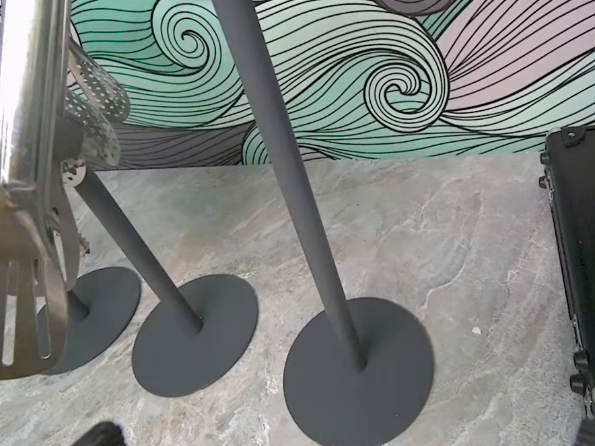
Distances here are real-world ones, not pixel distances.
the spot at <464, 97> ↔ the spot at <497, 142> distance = 8 cm
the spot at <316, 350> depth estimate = 46 cm
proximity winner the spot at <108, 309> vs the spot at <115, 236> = The spot at <115, 236>
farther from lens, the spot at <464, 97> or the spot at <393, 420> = The spot at <464, 97>
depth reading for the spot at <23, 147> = 19 cm
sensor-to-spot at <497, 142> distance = 58 cm
